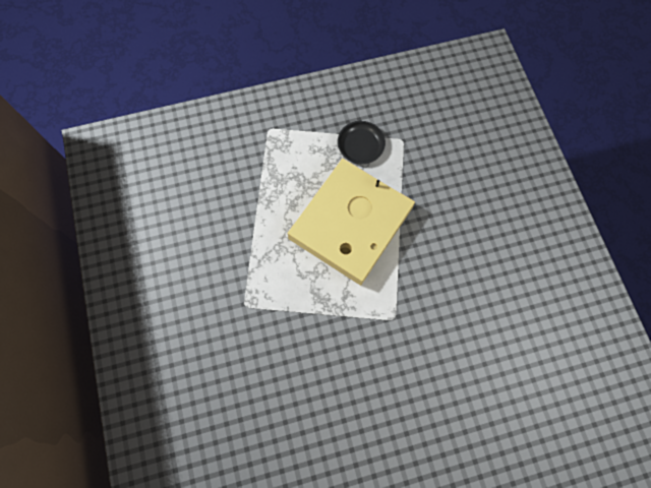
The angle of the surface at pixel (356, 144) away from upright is 90 deg.
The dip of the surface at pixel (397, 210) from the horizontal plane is 0 deg.
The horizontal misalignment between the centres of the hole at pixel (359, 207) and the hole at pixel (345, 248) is 8 cm.
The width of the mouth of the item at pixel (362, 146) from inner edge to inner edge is 8 cm.
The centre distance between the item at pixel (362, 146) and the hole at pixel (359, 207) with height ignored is 14 cm.
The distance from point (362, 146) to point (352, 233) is 18 cm.
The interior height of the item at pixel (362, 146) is 1 cm.
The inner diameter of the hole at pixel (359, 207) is 4 cm.
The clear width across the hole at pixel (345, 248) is 2 cm.
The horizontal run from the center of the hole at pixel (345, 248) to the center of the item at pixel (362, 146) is 21 cm.
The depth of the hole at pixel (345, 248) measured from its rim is 3 cm.
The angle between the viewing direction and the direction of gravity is 18 deg.
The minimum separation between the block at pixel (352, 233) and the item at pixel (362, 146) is 1 cm.
